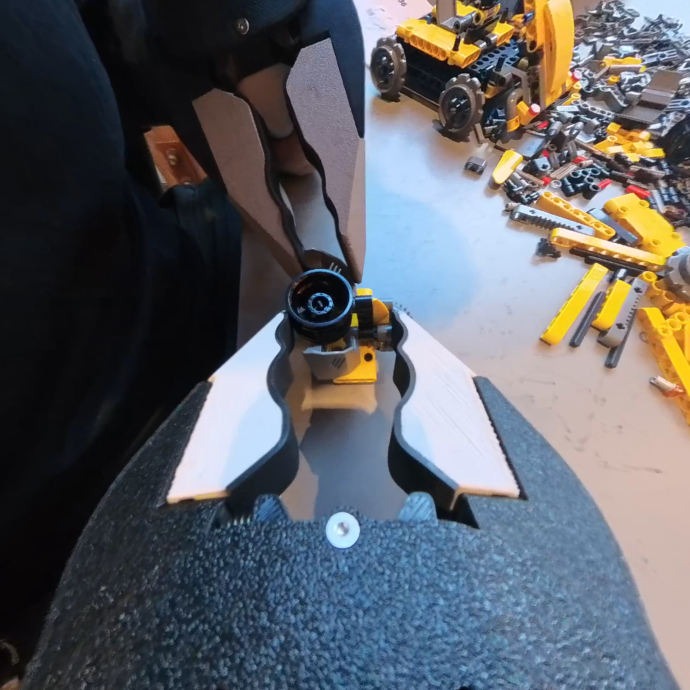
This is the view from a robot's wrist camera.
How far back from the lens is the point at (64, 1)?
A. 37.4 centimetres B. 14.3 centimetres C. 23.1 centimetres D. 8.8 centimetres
B. 14.3 centimetres
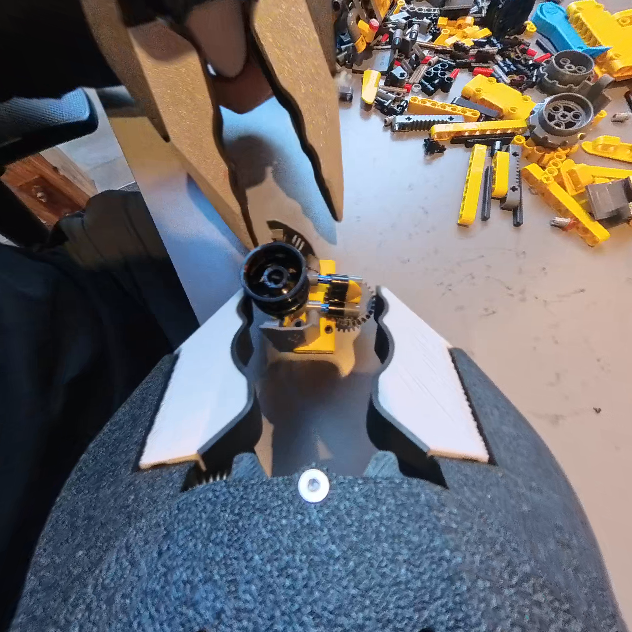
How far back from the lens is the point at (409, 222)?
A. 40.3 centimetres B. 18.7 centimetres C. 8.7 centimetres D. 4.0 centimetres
B. 18.7 centimetres
